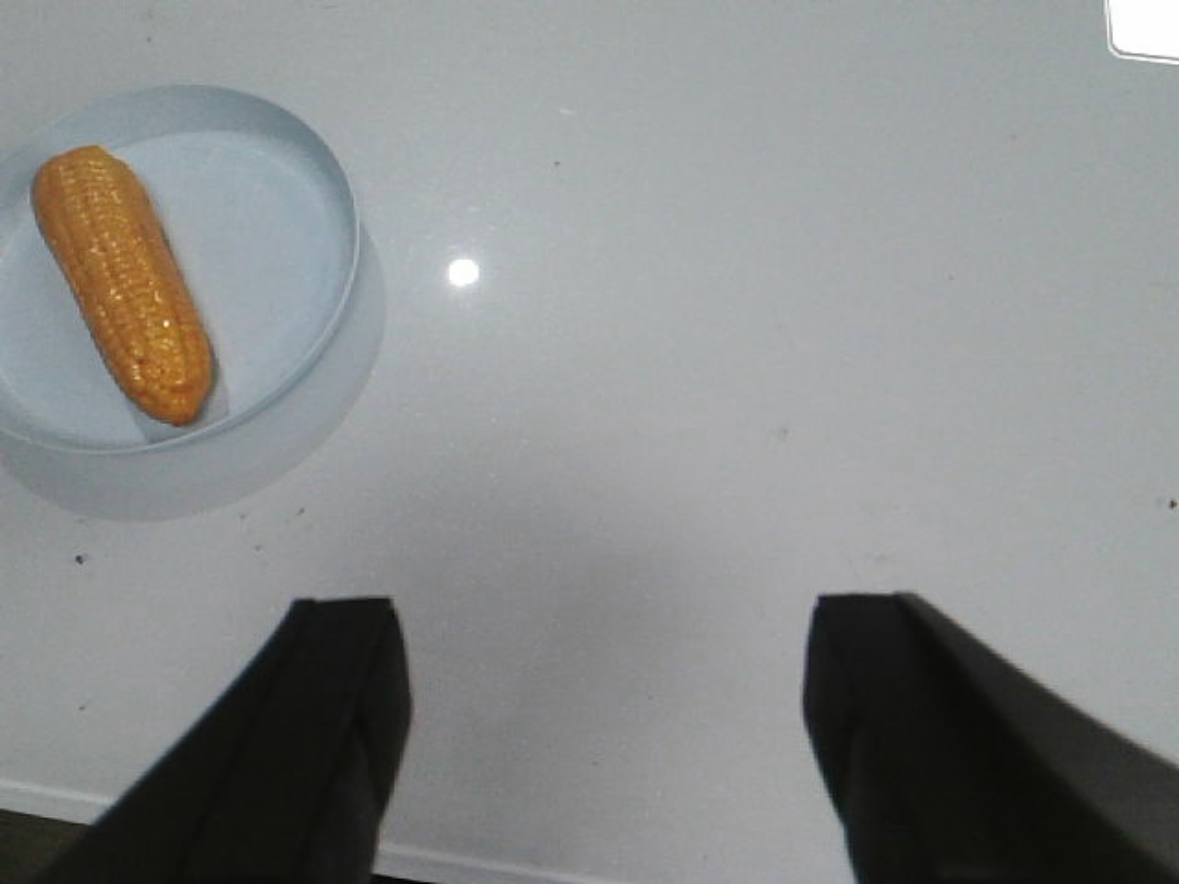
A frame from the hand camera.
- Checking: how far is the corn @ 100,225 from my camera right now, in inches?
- It's 14.6 in away.
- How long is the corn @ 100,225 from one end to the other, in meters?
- Looks like 0.127 m.
